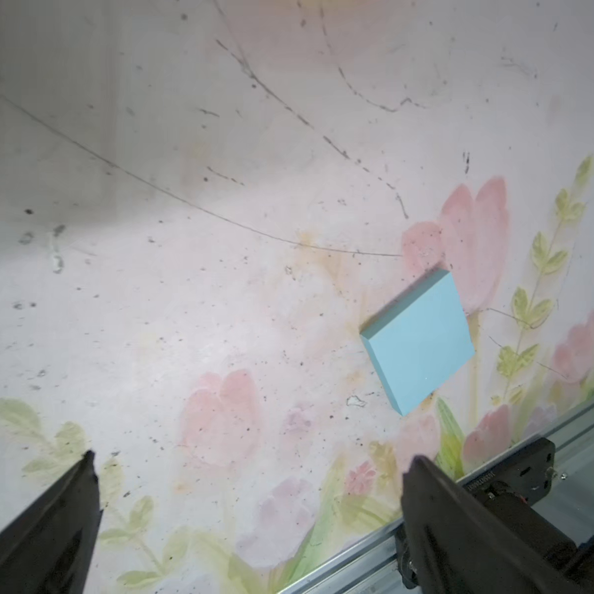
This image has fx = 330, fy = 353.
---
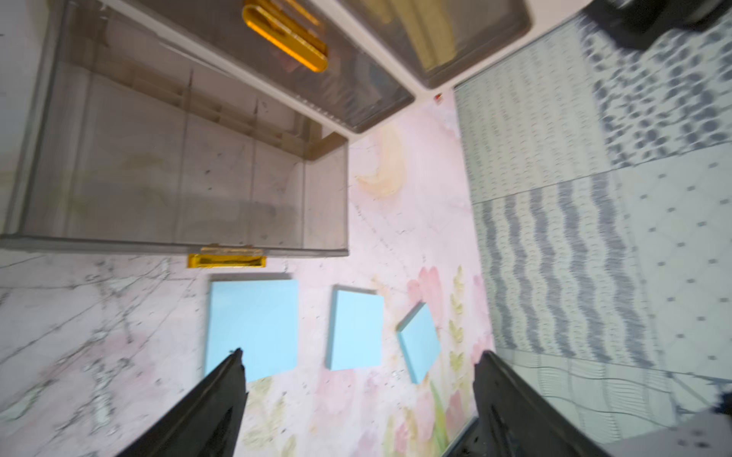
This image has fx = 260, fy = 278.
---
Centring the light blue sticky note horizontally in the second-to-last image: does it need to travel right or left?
left

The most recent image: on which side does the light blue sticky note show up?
left

